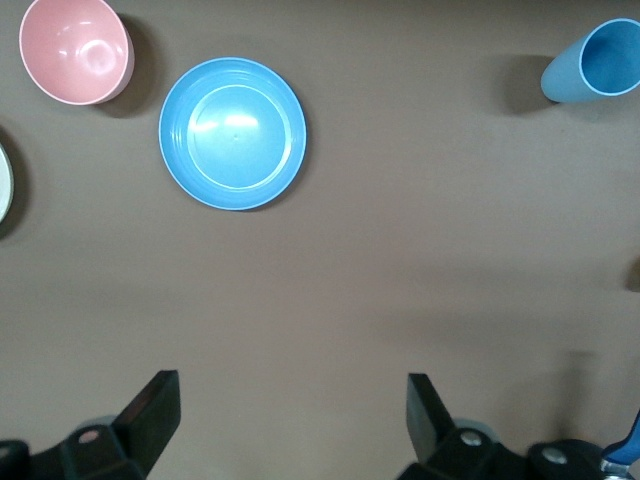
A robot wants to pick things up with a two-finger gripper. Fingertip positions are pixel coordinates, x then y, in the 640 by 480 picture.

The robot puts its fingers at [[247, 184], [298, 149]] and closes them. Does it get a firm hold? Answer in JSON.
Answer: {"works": false, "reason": "too_narrow"}

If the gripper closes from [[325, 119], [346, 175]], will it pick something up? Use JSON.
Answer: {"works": false, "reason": "misses"}

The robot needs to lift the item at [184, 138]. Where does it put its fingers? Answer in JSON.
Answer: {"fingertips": [[246, 149], [298, 184]]}

